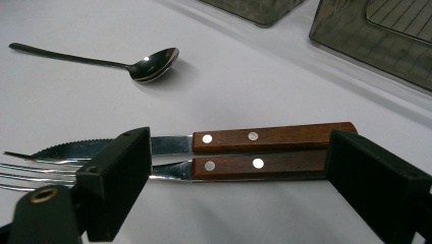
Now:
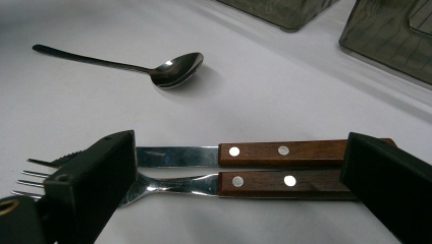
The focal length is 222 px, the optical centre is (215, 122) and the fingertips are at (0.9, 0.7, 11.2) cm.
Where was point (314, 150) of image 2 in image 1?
[281, 135]
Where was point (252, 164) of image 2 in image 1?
[223, 149]
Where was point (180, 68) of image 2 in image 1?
[157, 63]
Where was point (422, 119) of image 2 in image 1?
[381, 105]
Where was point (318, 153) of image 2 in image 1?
[285, 137]
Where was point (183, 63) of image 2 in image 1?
[161, 58]
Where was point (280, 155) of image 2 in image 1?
[250, 140]
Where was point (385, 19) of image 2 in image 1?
[350, 14]
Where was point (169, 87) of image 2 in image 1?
[147, 82]
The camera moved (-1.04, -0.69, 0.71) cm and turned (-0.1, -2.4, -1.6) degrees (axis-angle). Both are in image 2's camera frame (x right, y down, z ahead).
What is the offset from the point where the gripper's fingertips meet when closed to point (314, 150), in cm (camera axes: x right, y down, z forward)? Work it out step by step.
Same point in image 1: (281, 135)
Lens distortion: small
Corrected for the turn = (281, 135) rotated by (0.1, 2.4, 1.6) degrees = (291, 137)
Parallax in x = 291 - 314 = -23 px
Pixels from centre = 291 - 215 = 76 px
Depth = (focal length * move right - pixels from centre * move ahead) / parallax = (222 * (-1.04) - 76 * 0.71) / (-23) = (-230.88 - 53.96) / (-23) = -284.84 / (-23) = 12.4 cm
Right of the camera = (x - centre x) * depth / focal length = (314 - 215) * 12.4 / 222 = 5.5 cm
Down from the camera = (y - centre y) * depth / focal length = (150 - 122) * 12.4 / 222 = 1.6 cm
From the fingertips = (right, down, depth) - fingertips = (5.5, 1.6, 12.4) - (0.9, 0.7, 11.2) = (4.6, 0.9, 1.2) cm
Between the fingers? maybe
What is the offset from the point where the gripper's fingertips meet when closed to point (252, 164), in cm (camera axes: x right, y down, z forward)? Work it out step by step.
Same point in image 1: (223, 149)
Lens distortion: small
Corrected for the turn = (223, 149) rotated by (0.1, 2.4, 1.6) degrees = (232, 149)
Parallax in x = 232 - 252 = -20 px
Pixels from centre = 232 - 215 = 17 px
Depth = (focal length * move right - pixels from centre * move ahead) / parallax = (222 * (-1.04) - 17 * 0.71) / (-20) = (-230.88 - 12.07) / (-20) = -242.95 / (-20) = 12.1 cm
Right of the camera = (x - centre x) * depth / focal length = (252 - 215) * 12.1 / 222 = 2.0 cm
Down from the camera = (y - centre y) * depth / focal length = (164 - 122) * 12.1 / 222 = 2.3 cm
From the fingertips = (right, down, depth) - fingertips = (2.0, 2.3, 12.1) - (0.9, 0.7, 11.2) = (1.1, 1.6, 0.9) cm
Between the fingers? no
